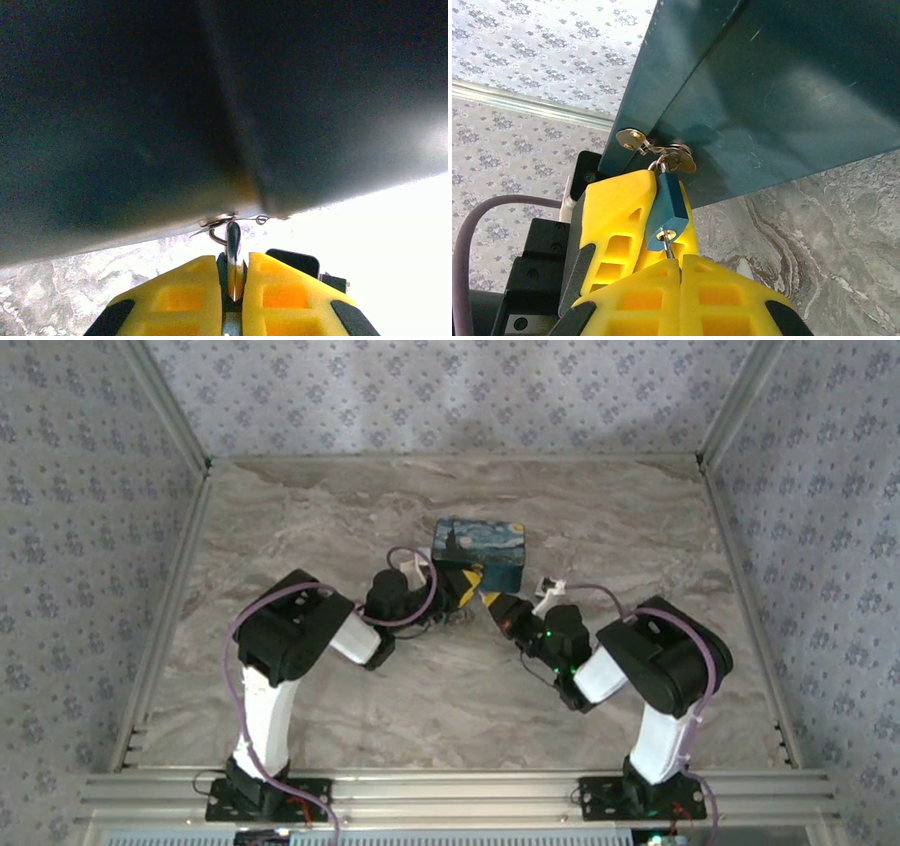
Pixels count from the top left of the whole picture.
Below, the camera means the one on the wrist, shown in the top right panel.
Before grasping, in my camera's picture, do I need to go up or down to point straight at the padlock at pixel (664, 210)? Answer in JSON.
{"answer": "up"}

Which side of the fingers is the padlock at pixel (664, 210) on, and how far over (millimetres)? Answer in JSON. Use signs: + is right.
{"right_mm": -6}

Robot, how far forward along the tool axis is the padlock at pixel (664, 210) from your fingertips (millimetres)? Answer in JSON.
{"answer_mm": 20}

